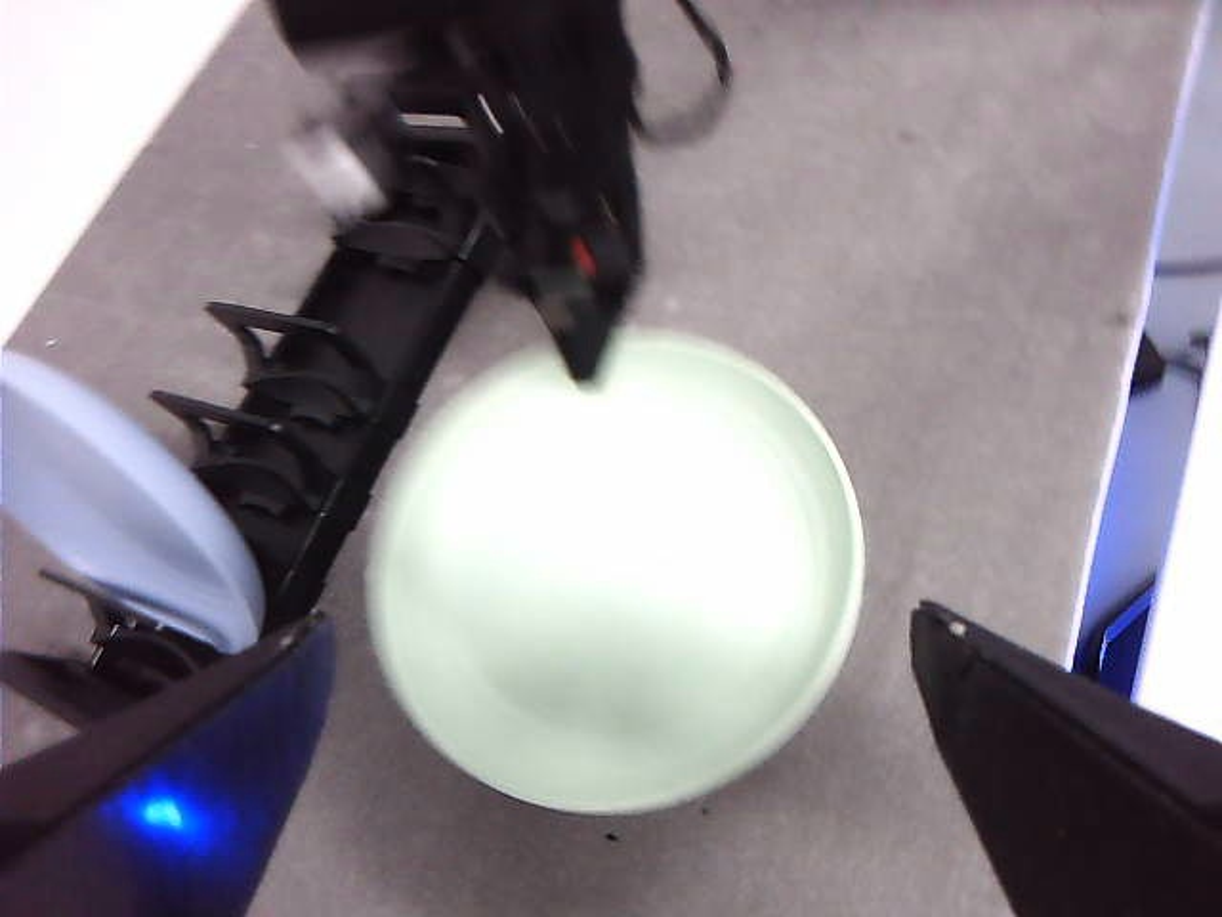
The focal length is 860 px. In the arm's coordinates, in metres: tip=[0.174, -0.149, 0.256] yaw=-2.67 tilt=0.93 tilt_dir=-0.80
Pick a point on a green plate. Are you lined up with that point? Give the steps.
Green plate: pixel (617, 564)
Going straight down, the gripper lands at: (873, 822)
Offset right in the image: about -0.077 m
Offset up in the image: about 0.093 m
Image right, in the arm's axes = (cos(yaw), sin(yaw)) = (cos(-2.67), sin(-2.67)) = (-0.891, -0.454)
Image up, in the arm's axes = (-sin(yaw), cos(yaw)) = (0.454, -0.891)
Move = offset right * image right + offset up * image up = -0.077 * (-0.891, -0.454) + 0.093 * (0.454, -0.891) = (0.111, -0.048) m
New position = tip + move = (0.174, -0.149) + (0.111, -0.048) = (0.285, -0.197) m
Length of the move = sqrt(0.111^2 + (-0.048)^2) = 0.121 m
Lined up (within 0.02 m)? 0.121 >= 0.02, so no
